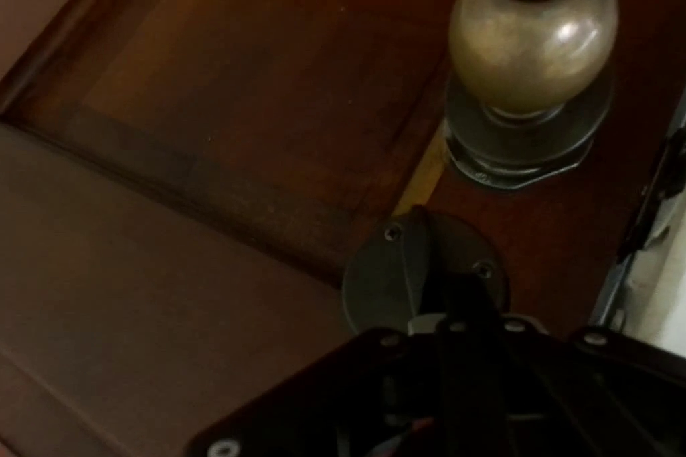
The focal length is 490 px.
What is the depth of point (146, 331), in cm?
22.0
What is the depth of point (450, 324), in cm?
12.9
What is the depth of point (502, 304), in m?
0.175
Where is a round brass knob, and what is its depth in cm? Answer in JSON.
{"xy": [531, 45], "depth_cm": 14.7}
